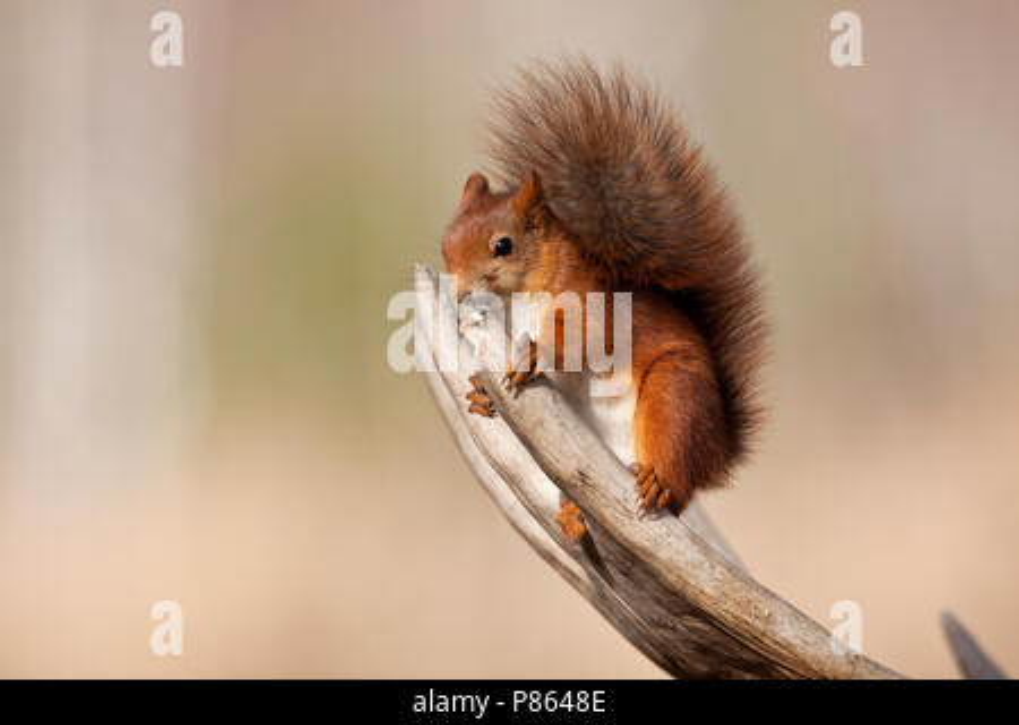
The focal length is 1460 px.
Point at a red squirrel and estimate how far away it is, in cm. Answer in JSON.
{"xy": [637, 243], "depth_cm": 66.3}
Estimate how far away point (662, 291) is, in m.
0.695
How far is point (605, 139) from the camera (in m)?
0.661
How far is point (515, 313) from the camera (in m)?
0.688
